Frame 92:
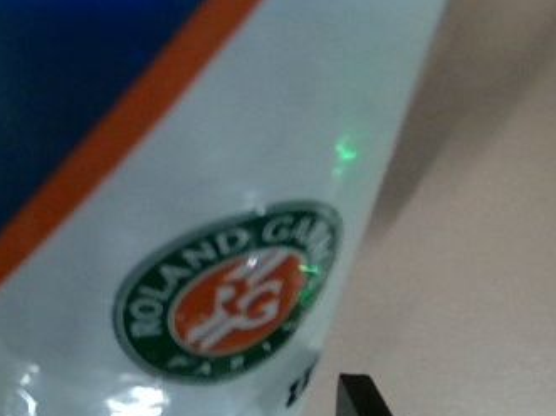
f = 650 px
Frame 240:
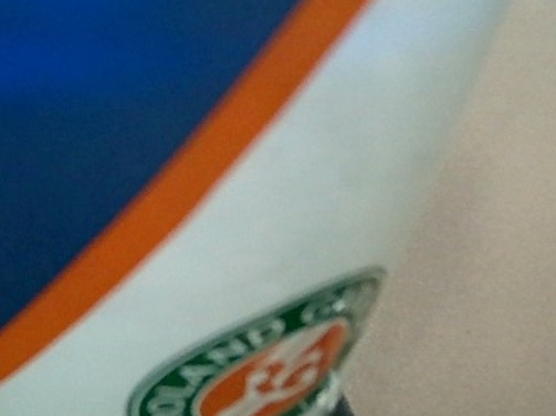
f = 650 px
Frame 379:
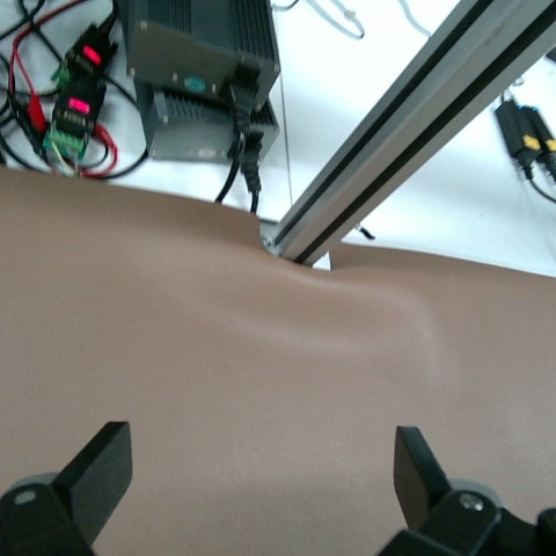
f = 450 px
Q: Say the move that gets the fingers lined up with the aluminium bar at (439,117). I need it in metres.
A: Right: 0.092 meters, up: 0.147 meters
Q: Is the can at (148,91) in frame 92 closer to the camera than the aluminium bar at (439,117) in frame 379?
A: Yes
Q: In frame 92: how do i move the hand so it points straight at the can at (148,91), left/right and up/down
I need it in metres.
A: Right: 0.005 meters, up: 0.079 meters
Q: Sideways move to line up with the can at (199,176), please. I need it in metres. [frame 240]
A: Right: 0.012 meters
